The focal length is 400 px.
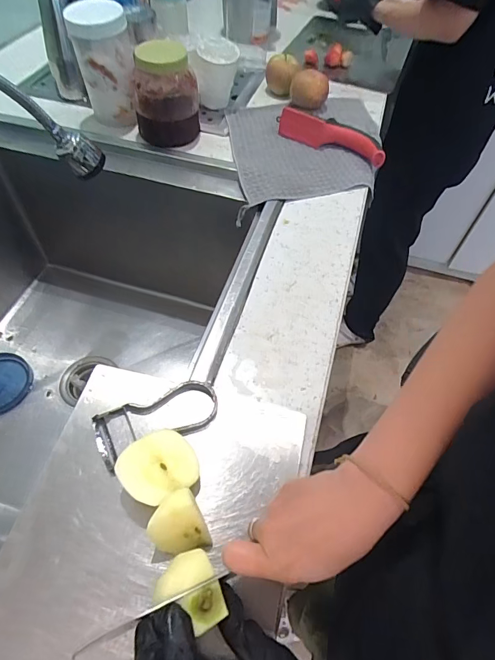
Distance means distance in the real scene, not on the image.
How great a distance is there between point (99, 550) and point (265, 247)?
0.401m

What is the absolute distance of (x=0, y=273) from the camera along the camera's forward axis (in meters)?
0.792

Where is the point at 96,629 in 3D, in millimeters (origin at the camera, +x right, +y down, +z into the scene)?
(-113, 224, 298)

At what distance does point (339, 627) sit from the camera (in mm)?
382

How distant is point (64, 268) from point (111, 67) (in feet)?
1.344

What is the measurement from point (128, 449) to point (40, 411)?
1.502 ft

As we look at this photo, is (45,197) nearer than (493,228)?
Yes

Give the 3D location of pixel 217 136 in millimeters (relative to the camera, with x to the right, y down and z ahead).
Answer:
(-54, -343, 705)

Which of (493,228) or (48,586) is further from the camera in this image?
(493,228)

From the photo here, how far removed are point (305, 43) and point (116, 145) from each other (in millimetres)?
571

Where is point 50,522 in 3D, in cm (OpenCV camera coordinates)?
(-16.8, 16.4, 33.9)

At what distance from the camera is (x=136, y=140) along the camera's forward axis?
69.0 cm

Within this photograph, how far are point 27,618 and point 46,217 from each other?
0.685 meters

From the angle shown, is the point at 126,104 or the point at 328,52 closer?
the point at 126,104

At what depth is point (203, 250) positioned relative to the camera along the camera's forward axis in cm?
75.5

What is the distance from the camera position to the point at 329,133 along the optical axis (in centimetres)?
67.3

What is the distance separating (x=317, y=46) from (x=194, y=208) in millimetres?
511

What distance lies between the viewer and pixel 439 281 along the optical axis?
1489 millimetres

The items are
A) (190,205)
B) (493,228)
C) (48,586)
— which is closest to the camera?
(48,586)

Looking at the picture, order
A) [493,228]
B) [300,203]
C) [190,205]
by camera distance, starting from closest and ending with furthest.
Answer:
[300,203] → [190,205] → [493,228]

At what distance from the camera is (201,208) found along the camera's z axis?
2.204 feet

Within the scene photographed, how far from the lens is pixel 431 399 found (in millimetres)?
263

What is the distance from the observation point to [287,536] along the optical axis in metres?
0.283
